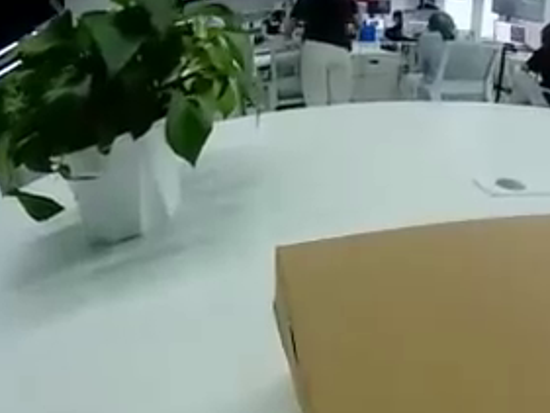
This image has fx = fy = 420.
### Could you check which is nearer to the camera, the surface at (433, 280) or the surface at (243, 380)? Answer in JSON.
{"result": "surface at (433, 280)"}

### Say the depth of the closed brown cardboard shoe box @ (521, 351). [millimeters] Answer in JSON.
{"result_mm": 121}

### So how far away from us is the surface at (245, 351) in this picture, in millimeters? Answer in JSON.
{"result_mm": 282}

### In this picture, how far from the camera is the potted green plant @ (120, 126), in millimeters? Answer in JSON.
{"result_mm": 402}

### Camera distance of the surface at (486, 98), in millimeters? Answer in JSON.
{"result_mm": 2504}

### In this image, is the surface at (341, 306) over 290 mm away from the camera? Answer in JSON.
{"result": false}

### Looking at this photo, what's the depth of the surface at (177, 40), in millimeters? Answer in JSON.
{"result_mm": 425}

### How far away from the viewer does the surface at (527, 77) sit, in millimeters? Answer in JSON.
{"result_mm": 2664}

